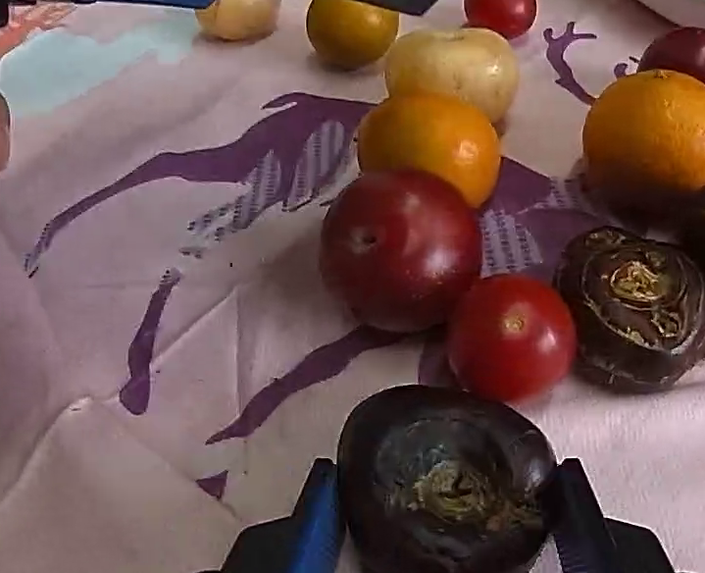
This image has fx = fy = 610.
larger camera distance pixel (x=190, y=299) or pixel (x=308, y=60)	pixel (x=308, y=60)
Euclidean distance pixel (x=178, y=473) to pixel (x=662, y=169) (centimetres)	14
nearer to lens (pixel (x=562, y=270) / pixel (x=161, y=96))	pixel (x=562, y=270)
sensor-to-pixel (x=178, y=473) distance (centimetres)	13
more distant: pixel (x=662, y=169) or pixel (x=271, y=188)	pixel (x=271, y=188)
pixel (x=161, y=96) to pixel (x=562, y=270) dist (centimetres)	18
